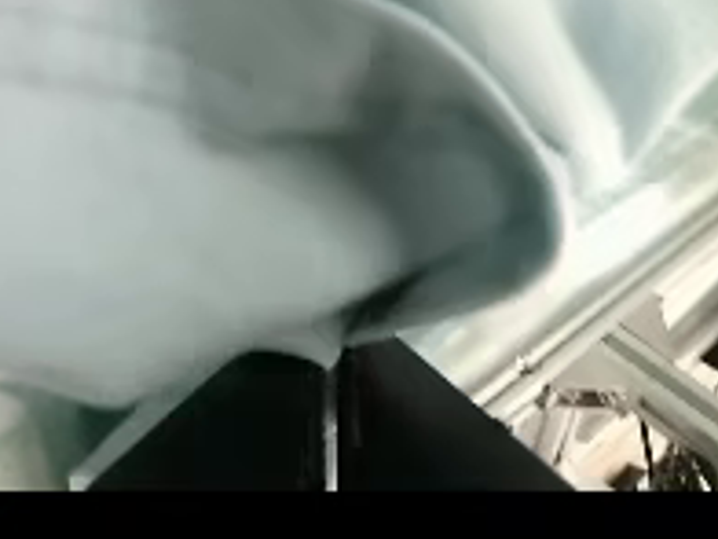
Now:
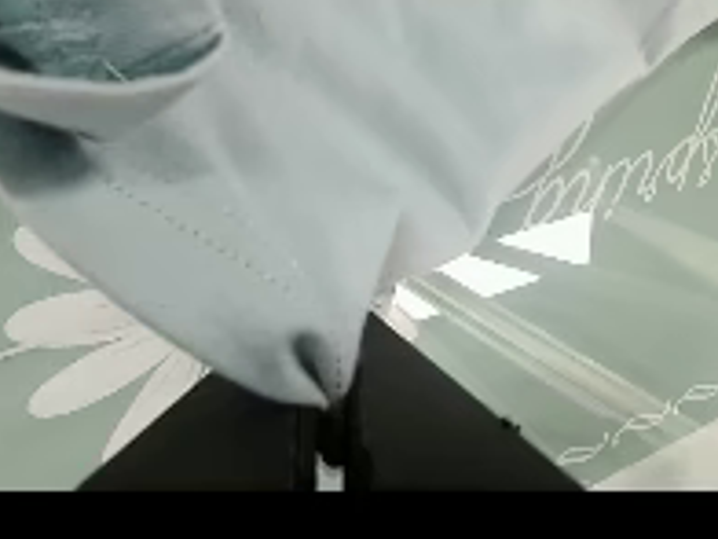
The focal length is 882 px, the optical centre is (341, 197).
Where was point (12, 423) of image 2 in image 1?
out of view
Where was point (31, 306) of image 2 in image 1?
out of view
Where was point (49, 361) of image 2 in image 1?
out of view
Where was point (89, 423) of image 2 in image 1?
out of view
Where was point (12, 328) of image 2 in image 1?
out of view
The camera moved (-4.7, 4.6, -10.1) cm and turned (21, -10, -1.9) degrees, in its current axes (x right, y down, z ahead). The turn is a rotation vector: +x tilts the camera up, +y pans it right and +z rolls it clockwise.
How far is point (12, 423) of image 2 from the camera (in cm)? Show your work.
In image 1: out of view, so can't triangulate
Estimated depth ~ 20.4 cm
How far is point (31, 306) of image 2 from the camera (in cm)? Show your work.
In image 1: out of view, so can't triangulate
Estimated depth ~ 19.8 cm
